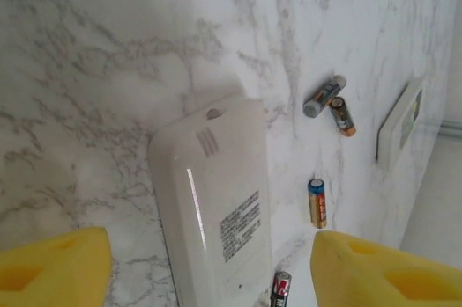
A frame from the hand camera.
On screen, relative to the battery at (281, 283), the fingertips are higher.
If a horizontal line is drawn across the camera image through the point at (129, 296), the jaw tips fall above it.
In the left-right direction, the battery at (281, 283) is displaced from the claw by 4.4 cm right.
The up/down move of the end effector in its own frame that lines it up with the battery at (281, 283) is 11.5 cm down.
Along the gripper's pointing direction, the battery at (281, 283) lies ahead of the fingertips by 7.7 cm.
